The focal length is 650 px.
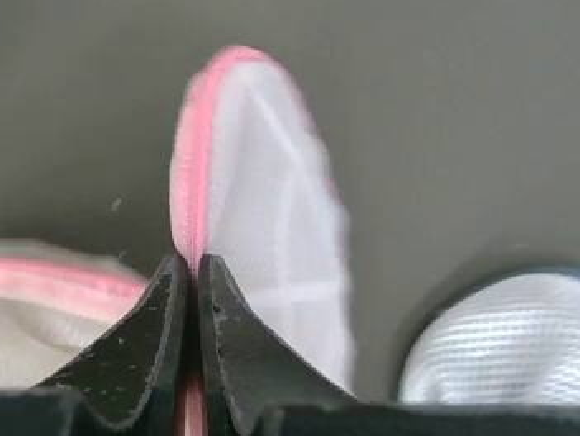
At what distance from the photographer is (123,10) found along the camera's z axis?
261 millimetres

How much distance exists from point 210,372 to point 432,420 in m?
0.054

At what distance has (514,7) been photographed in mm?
317

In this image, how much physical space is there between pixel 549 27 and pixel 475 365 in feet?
0.545

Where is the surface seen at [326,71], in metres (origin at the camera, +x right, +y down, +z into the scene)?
(0.016, -0.065, 0.289)

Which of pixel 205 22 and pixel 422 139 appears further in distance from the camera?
pixel 422 139

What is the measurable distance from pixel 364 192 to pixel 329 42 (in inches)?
2.72

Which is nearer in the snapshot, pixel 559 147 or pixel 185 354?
pixel 185 354

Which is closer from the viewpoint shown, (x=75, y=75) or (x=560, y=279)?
(x=75, y=75)

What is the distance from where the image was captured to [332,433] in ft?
0.110

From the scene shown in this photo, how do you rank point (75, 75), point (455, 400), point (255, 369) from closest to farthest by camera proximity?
1. point (255, 369)
2. point (75, 75)
3. point (455, 400)

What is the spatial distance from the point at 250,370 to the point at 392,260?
0.223 metres

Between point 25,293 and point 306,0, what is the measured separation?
17.7 cm

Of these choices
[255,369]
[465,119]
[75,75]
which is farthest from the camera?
[465,119]

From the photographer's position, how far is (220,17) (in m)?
0.274

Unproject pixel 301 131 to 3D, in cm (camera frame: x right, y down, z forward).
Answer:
(0.5, -3.8, 28.4)

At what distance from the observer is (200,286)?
0.396 ft

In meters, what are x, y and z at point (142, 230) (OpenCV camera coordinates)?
(-0.062, 0.005, 0.266)

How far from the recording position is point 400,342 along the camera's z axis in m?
0.304

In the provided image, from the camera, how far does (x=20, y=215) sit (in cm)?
25.1

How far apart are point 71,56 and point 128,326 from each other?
0.620ft

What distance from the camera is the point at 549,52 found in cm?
32.4

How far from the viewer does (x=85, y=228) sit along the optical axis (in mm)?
259
